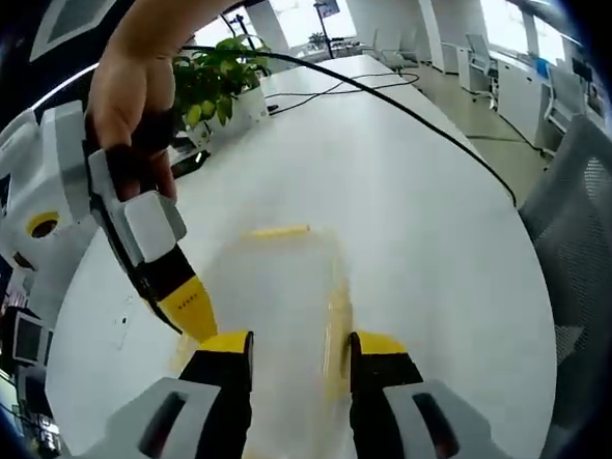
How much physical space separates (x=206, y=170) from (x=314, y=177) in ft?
1.004

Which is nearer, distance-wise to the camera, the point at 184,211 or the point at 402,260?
the point at 402,260

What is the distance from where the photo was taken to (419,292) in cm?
17.7

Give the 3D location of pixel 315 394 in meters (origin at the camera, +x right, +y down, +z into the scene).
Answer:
(0.009, 0.138, 0.146)

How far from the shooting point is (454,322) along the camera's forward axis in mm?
147

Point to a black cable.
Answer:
(420, 120)

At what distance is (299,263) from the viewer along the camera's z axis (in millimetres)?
238

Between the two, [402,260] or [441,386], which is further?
[402,260]

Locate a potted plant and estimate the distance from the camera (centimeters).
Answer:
[218,74], 41.6 centimeters

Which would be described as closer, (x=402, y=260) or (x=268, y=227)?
(x=402, y=260)

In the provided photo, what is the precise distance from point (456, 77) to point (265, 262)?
16.754 feet

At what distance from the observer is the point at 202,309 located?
112mm

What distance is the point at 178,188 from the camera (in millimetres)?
482

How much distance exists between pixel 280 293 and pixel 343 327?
0.249 ft

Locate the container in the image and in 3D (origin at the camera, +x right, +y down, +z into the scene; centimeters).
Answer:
(285,317), at (-2.0, 8.6, 20.1)

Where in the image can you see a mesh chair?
(586,224)

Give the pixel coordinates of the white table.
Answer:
(420, 213)

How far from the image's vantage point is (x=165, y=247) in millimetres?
95

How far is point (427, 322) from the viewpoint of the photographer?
15.7cm

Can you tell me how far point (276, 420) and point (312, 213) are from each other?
0.238 metres

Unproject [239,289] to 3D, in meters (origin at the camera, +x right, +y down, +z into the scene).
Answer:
(-0.077, 0.069, 0.238)

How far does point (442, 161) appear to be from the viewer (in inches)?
10.95
